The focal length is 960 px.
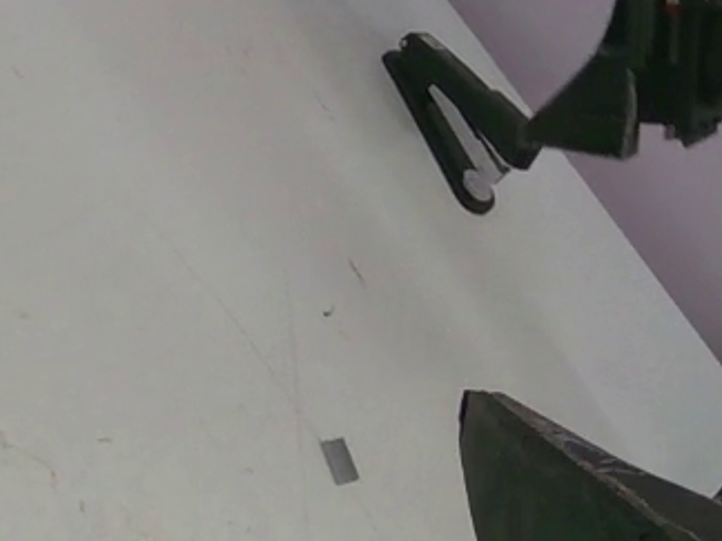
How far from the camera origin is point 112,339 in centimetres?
49.7

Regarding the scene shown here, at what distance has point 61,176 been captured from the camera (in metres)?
0.530

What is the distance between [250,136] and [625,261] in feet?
1.200

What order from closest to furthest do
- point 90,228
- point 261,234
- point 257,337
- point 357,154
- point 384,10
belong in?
point 90,228, point 257,337, point 261,234, point 357,154, point 384,10

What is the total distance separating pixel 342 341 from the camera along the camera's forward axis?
0.601 m

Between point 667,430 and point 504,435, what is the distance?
67.2cm

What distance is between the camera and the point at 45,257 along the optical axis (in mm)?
496

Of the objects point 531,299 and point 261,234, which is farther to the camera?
point 531,299

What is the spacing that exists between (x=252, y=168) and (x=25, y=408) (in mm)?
248

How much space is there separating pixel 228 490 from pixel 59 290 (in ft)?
0.454

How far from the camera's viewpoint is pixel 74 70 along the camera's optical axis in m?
0.579

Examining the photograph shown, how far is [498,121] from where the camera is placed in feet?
2.406

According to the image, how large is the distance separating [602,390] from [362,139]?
25.5 cm

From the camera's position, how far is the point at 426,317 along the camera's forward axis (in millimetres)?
661

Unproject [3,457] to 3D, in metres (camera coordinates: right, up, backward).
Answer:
(-0.167, -0.088, -0.425)

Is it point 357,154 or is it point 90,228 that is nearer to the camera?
point 90,228

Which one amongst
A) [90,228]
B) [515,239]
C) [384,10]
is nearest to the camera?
[90,228]

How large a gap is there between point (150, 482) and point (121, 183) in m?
0.184

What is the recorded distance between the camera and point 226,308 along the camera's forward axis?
55.6cm

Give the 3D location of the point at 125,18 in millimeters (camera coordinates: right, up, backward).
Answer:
(-159, 170, -632)

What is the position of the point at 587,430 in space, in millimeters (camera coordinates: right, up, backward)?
(153, -113, -704)

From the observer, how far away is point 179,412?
499 mm
